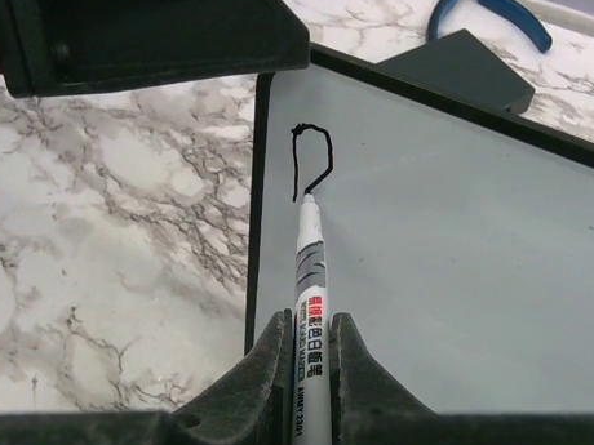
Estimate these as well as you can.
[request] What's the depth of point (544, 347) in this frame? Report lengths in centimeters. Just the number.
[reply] 18.4
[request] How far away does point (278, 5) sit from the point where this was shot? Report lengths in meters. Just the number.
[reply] 0.156
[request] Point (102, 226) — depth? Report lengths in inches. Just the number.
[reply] 16.0
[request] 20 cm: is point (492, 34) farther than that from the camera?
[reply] yep
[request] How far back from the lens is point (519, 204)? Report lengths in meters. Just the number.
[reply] 0.161
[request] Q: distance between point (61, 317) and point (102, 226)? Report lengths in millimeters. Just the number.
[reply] 78
